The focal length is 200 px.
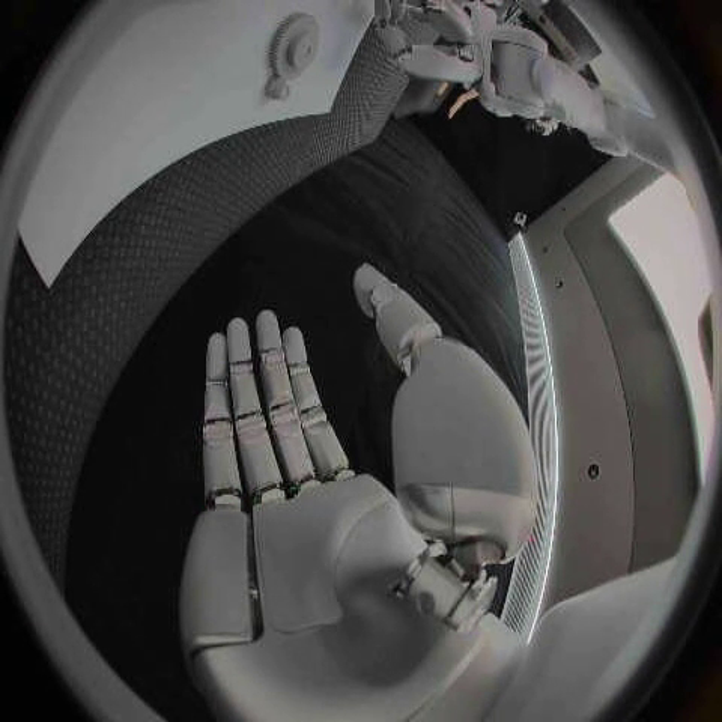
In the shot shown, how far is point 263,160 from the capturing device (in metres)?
0.204

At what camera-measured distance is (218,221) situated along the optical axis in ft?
0.663

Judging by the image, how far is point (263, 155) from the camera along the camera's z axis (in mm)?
198

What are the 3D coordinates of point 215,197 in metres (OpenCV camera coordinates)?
(-0.160, -0.151, 0.171)

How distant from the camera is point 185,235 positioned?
0.160m

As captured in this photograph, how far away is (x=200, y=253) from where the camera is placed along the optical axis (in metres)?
0.202

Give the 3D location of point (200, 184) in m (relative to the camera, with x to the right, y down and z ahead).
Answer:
(-0.156, -0.143, 0.139)

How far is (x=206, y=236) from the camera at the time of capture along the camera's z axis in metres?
0.196

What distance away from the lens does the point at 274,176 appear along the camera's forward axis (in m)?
0.253

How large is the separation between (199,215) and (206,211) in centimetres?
1.1

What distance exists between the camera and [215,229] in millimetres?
204
